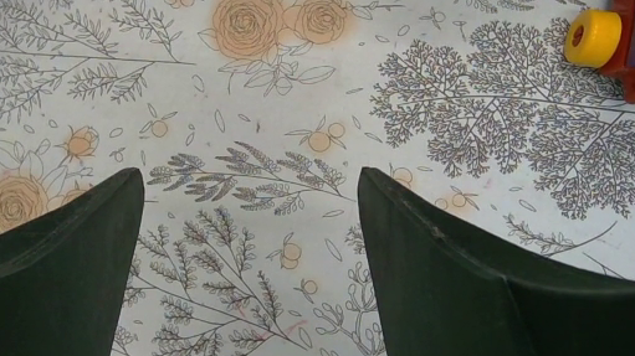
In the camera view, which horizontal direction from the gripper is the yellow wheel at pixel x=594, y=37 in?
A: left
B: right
B
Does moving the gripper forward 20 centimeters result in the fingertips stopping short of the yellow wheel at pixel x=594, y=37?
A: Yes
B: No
B
